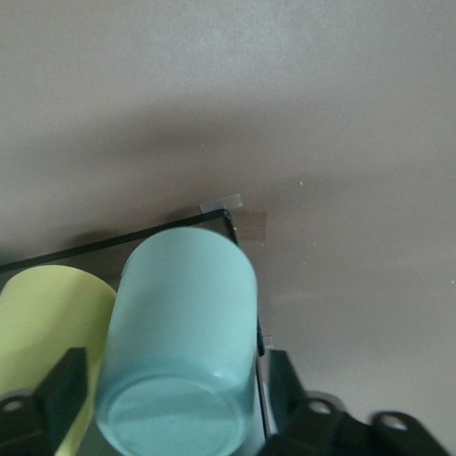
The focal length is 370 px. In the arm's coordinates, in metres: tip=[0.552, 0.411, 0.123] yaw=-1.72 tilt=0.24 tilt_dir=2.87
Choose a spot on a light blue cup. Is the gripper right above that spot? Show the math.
Light blue cup: at (176, 391)
Going straight down, the gripper lands at: (180, 363)
Error right in the picture ~ 0.001 m
Error up in the picture ~ 0.017 m (measured parallel to the ground, though from here the point appears below the landing spot)
Picture right, in the arm's axes = (cos(yaw), sin(yaw)) = (cos(-1.72), sin(-1.72)) = (-0.149, -0.989)
Picture up, in the arm's axes = (-sin(yaw), cos(yaw)) = (0.989, -0.149)
Move = error right * picture right + error up * picture up = 0.001 * (-0.149, -0.989) + 0.017 * (0.989, -0.149) = (0.017, -0.004) m
New position = tip + move = (0.552, 0.411) + (0.017, -0.004) = (0.569, 0.407) m
Distance to move = sqrt(0.017**2 + (-0.004)**2) = 0.017 m
Lined up (within 0.02 m)? 0.017 < 0.02, so yes
